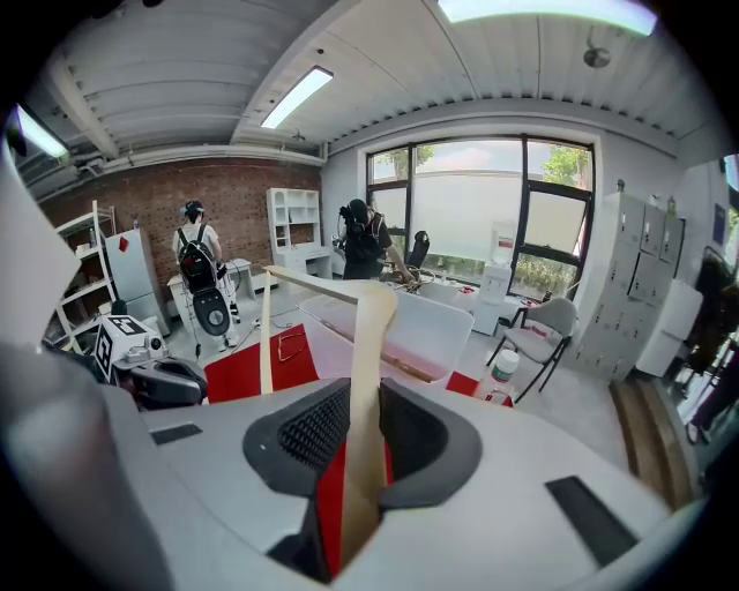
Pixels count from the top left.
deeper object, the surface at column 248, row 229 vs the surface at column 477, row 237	the surface at column 248, row 229
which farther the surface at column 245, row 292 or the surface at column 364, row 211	the surface at column 245, row 292
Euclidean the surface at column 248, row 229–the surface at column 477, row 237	3.64 m
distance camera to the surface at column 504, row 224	1.50 m
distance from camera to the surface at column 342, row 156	2.87 m
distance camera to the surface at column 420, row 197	2.56 m
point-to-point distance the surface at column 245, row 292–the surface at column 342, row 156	3.03 m
